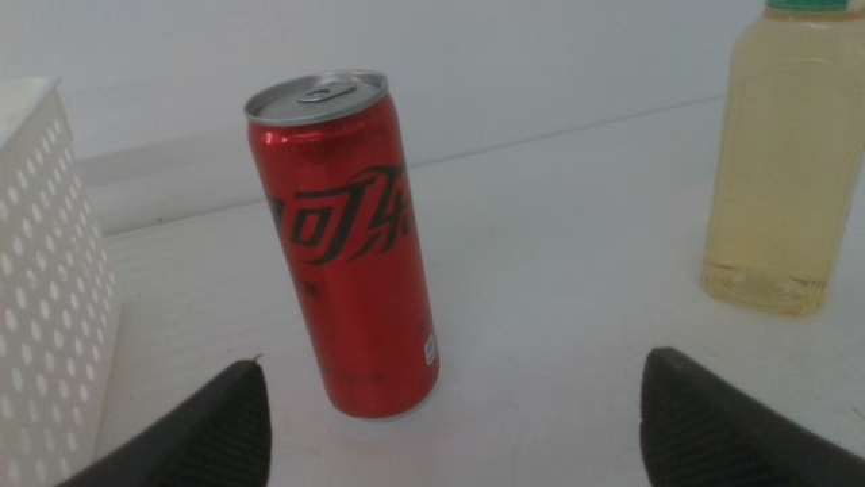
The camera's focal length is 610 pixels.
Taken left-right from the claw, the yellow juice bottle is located 6.1 in to the right.
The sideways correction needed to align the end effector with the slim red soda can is 1.4 in to the left.
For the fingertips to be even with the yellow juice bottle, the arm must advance 6.5 in.
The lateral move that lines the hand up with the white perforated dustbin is 6.7 in to the left.
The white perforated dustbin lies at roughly 10.5 in from the camera.
